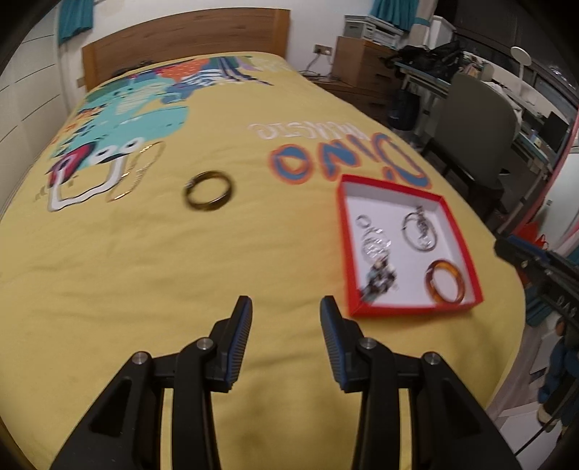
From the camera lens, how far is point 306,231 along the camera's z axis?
0.928ft

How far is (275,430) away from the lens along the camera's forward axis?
148mm

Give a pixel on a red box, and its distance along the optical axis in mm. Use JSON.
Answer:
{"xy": [413, 310], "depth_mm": 205}

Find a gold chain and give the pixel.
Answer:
(139, 174)

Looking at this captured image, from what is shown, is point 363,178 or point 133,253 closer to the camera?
point 133,253

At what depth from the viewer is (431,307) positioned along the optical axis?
0.201 metres

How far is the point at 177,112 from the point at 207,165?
0.357 m

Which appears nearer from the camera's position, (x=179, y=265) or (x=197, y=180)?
(x=179, y=265)

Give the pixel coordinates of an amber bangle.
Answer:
[445, 284]

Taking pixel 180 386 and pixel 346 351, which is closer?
pixel 180 386

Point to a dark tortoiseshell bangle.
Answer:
(209,195)

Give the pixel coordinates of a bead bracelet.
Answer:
[378,282]

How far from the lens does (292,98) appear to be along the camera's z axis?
64.9cm

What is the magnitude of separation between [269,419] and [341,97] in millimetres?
1797

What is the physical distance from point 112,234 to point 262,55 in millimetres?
1390

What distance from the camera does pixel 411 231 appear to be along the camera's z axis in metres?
0.309

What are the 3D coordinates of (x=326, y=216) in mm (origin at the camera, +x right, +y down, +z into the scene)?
(56, -39, 305)

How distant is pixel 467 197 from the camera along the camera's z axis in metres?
0.756

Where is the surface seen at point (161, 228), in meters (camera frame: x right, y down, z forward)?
(-0.167, -0.021, 0.266)

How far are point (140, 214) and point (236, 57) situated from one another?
1.229 metres

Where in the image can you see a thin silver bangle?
(420, 231)

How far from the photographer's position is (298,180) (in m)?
0.343

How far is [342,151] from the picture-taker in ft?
1.321
